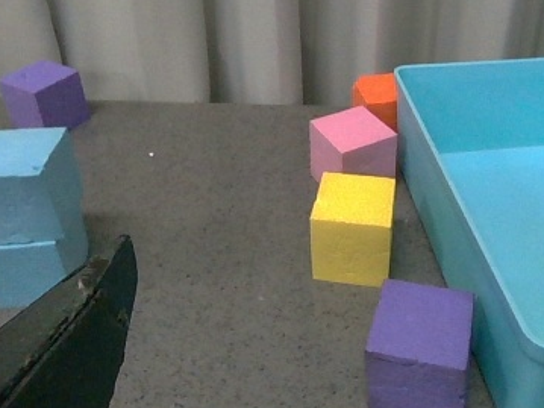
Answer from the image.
**What's the left-right separation from the fingertips to the block seen at column 417, row 351, in centimetres? Round it.**
right 5 cm

**Along the gripper frame's vertical axis, how far is the block seen at column 417, row 351 from where the gripper points, in centimetres? Round it.**
down 22 cm

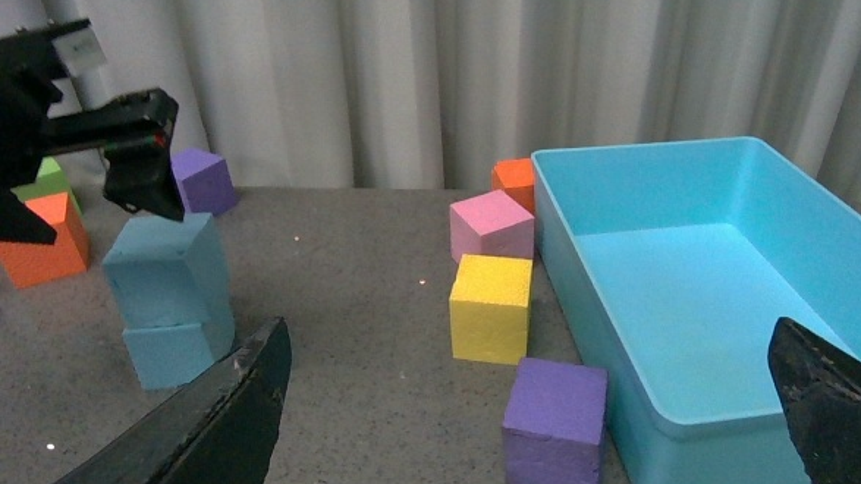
**What's the left-right separation from the fingertips to the block seen at column 555, row 411, in centimetres? Round it.**
right 4 cm

**Along the gripper frame's vertical axis, how far is the block seen at column 555, row 411 from where the gripper points, in centimetres? Round it.**
down 22 cm

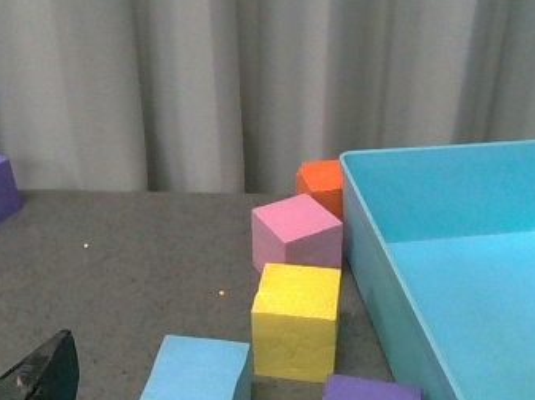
**What's the left-right separation from the fingertips to the block seen at column 196, row 397, in centimetres? Round it.**
left 6 cm

**Along the gripper frame's vertical axis, how far is the block seen at column 196, row 397 from where the gripper points, in centimetres? Round it.**
down 23 cm

